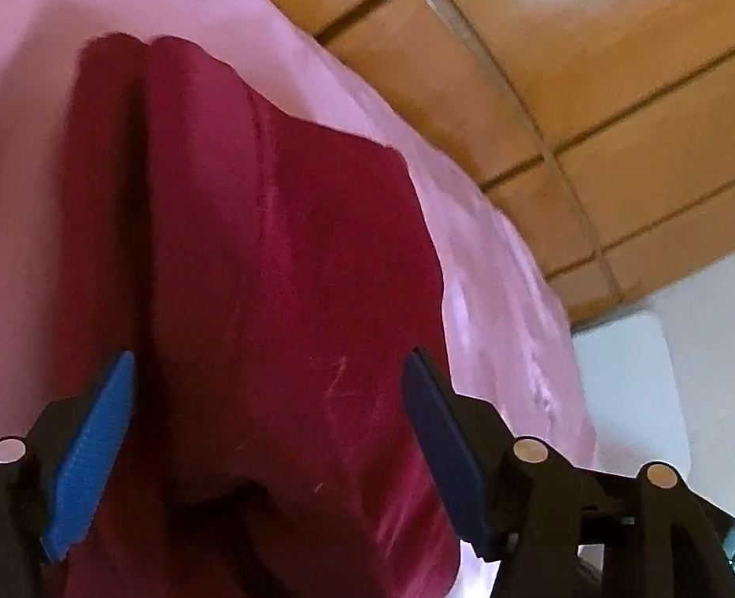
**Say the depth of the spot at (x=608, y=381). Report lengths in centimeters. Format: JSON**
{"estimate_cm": 127.8}

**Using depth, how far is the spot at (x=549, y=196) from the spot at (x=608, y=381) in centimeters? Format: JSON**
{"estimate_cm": 72.7}

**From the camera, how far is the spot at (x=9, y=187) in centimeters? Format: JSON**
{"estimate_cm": 15.0}

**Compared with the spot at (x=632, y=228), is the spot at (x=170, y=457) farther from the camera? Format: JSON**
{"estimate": false}

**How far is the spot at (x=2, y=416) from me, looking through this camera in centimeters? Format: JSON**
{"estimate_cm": 12.6}

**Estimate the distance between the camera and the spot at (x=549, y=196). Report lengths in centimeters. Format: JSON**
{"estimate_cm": 82.2}

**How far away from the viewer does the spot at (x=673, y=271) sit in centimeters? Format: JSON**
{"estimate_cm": 110.6}

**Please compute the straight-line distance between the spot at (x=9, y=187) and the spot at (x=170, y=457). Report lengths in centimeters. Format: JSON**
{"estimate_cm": 12.5}

